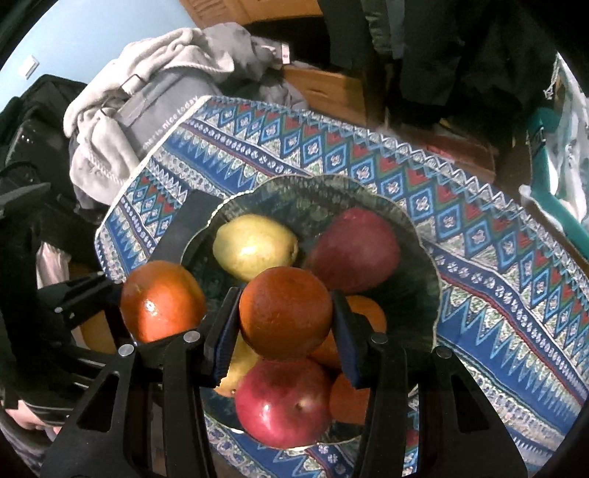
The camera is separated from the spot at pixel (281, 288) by 4 inches.
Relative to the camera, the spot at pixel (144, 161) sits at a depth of 15 inches.
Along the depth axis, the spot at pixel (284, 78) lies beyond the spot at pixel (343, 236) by 21 inches.
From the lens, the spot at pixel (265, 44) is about 22 inches away.
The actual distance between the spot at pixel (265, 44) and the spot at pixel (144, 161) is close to 23 inches.
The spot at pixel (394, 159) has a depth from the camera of 9 inches.
